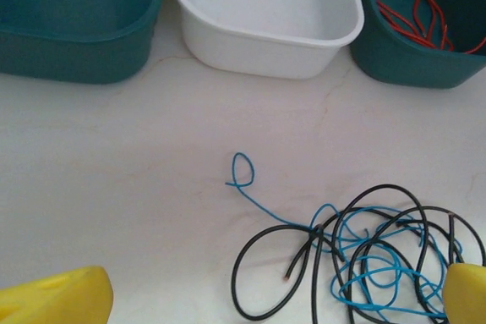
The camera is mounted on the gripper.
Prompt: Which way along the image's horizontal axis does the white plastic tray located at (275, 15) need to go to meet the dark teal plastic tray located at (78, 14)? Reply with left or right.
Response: left

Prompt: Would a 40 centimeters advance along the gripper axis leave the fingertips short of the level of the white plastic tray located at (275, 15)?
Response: no

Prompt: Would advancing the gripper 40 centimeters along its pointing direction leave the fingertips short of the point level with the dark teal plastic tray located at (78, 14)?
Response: no

